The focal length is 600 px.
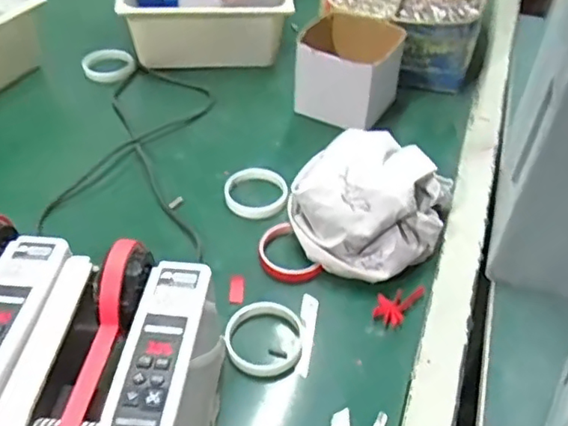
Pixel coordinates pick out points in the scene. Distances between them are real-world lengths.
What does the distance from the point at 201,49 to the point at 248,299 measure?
0.51 metres

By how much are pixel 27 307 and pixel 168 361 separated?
13.5 centimetres

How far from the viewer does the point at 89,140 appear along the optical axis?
2.999ft

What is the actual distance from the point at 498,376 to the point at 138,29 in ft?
2.52

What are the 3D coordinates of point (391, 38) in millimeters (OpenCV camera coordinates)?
(167, -270, 937)

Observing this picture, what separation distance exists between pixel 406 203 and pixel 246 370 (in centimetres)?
25.8

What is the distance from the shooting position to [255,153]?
0.89 m

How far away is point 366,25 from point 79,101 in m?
0.48

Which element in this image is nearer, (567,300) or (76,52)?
(567,300)

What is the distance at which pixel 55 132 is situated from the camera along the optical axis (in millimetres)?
933

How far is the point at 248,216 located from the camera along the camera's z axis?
2.588 ft

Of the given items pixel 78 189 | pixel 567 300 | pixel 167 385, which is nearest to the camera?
pixel 167 385

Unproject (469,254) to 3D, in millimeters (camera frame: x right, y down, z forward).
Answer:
(229, 51, 740)

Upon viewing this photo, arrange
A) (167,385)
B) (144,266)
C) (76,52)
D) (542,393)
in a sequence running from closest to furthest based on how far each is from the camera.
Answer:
1. (167,385)
2. (144,266)
3. (542,393)
4. (76,52)

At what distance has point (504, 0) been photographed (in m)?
1.24

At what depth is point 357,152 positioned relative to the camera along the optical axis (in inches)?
29.62

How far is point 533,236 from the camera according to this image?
650mm

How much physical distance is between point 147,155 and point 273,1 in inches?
13.93

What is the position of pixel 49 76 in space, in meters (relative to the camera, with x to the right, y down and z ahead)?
(-0.402, -0.234, 1.044)

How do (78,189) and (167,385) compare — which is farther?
(78,189)

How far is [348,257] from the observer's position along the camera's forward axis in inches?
27.51

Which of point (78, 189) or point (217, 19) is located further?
point (217, 19)

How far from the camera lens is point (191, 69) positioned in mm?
1061
